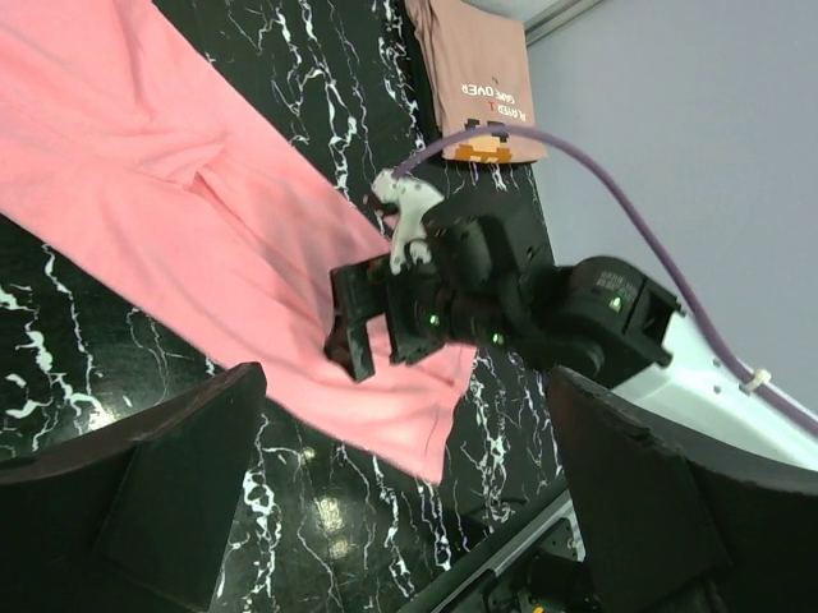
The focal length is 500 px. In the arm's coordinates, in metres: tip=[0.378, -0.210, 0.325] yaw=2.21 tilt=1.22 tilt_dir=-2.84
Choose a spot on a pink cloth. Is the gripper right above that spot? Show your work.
Pink cloth: pixel (141, 166)
Going straight down, the gripper lands at: (130, 403)
Error right in the image ≈ -0.018 m, after correcting for the viewing angle (in raw pixels, the point is right of the landing spot)
Error up in the image ≈ 0.183 m
Image right, in the arm's axes = (cos(yaw), sin(yaw)) = (cos(2.21), sin(2.21)) = (-0.597, 0.803)
Image up, in the arm's axes = (-sin(yaw), cos(yaw)) = (-0.803, -0.597)
Move = error right × image right + error up × image up = -0.018 × (-0.597, 0.803) + 0.183 × (-0.803, -0.597) = (-0.136, -0.124) m
Target = tip + move = (0.378, -0.210) + (-0.136, -0.124) = (0.242, -0.334) m
Distance to move = √((-0.136)² + (-0.124)²) = 0.184 m
Lined up (within 0.02 m)? 0.184 ≥ 0.02, so no
